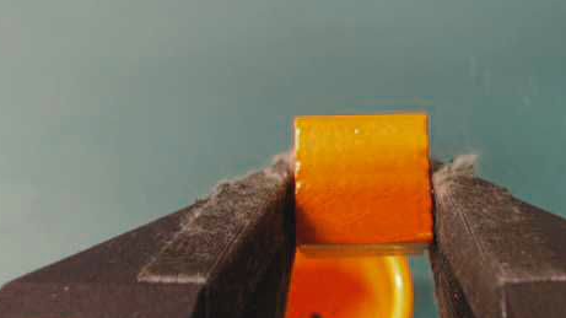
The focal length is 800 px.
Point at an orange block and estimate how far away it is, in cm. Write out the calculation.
Position in the image: (362, 166)
Edge pixels: (361, 115), (364, 253)
Apparent span = sqrt((364 - 361)**2 + (253 - 115)**2) = 138 px
Physical span ~ 2.6 cm
Distance = focal length * physical span / apparent span = 800 * 2.6 / 138 = 15.1 cm
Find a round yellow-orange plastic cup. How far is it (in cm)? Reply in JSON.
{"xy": [348, 316], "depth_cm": 27.7}
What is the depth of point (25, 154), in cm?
30.1
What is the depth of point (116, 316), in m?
0.082
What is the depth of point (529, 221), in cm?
10.9
